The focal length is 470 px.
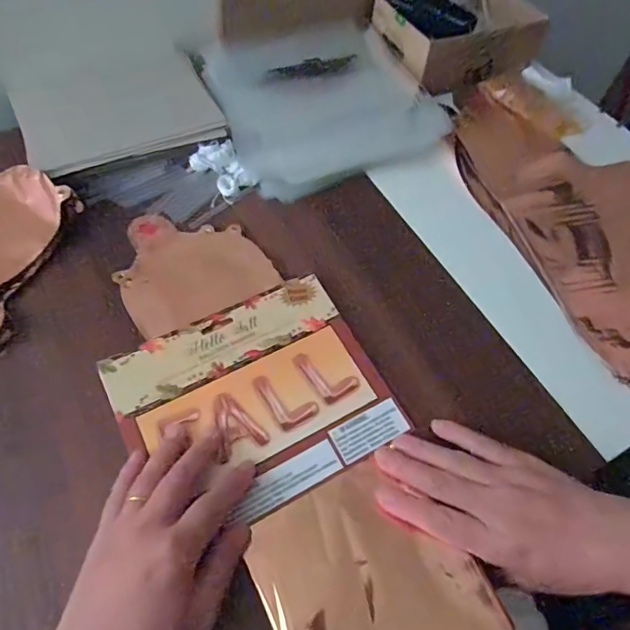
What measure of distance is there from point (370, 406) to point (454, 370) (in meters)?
0.08

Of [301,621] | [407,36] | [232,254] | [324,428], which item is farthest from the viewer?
[407,36]

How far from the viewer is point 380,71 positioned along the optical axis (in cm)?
55.7

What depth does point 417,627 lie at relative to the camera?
29.2cm

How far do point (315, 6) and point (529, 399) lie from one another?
0.50 meters

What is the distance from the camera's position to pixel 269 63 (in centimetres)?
54.8

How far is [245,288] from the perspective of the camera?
40.8cm

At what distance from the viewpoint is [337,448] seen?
1.126 ft

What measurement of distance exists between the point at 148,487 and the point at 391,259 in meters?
0.28

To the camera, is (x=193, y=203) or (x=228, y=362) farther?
(x=193, y=203)

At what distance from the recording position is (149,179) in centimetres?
47.0

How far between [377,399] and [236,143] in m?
0.30

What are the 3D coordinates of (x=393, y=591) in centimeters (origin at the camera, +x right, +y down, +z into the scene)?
(5.1, 17.8, 30.1)

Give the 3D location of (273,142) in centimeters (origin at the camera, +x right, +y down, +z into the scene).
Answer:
(-4.5, -18.5, 50.1)

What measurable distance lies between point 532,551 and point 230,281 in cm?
30.0

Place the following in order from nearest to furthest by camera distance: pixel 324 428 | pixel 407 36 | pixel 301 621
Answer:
1. pixel 301 621
2. pixel 324 428
3. pixel 407 36

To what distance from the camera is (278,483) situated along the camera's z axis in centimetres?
32.7

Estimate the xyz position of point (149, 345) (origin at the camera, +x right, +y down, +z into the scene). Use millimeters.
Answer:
(-133, 25, 376)

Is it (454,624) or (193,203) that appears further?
(193,203)

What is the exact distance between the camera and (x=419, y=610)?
0.971 feet

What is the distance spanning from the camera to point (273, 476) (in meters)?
0.33

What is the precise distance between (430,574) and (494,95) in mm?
529

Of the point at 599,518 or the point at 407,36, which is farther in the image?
the point at 407,36
